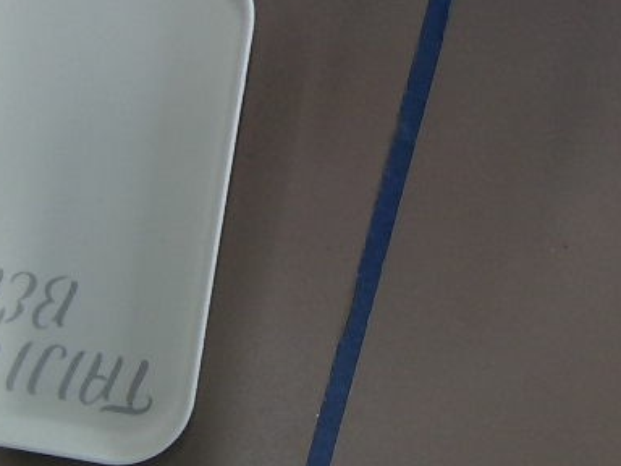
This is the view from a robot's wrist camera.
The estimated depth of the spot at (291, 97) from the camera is 12.5in.
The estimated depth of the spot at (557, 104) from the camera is 12.3in.
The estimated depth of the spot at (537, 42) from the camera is 12.2in.
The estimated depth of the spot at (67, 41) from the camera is 12.5in.
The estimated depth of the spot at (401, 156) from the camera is 12.5in.
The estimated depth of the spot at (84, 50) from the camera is 12.5in.
